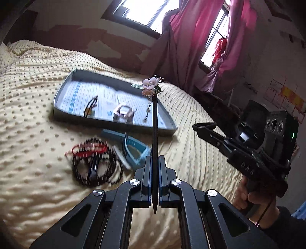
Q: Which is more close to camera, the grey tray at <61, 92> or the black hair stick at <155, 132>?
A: It looks like the black hair stick is nearer.
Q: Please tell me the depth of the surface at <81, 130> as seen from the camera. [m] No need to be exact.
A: Estimated at 0.20 m.
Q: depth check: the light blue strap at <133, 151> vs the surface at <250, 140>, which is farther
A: The surface at <250, 140> is further away.
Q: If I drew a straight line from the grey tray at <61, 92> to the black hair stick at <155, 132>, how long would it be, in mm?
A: The distance is about 268 mm.
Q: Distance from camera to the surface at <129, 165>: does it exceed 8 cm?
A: Yep.
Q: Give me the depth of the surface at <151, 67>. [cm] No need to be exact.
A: About 105 cm.
